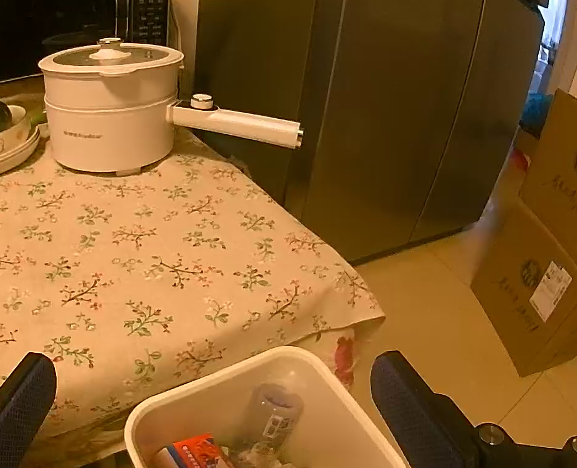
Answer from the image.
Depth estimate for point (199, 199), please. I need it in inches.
Estimated at 20.8 in.
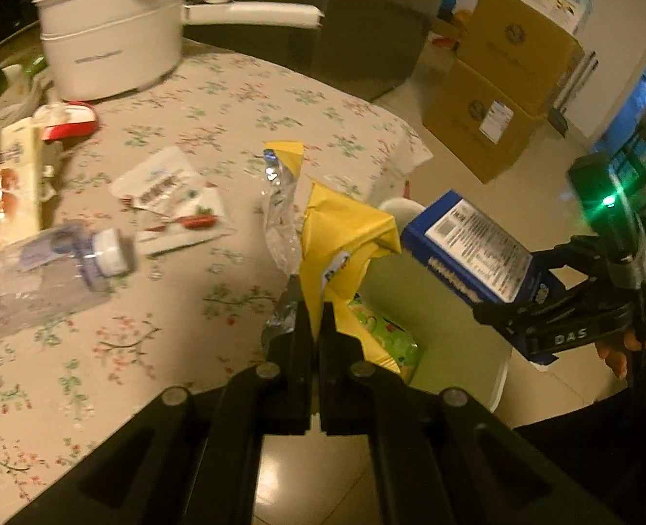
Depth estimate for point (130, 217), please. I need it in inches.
Estimated at 8.3 in.
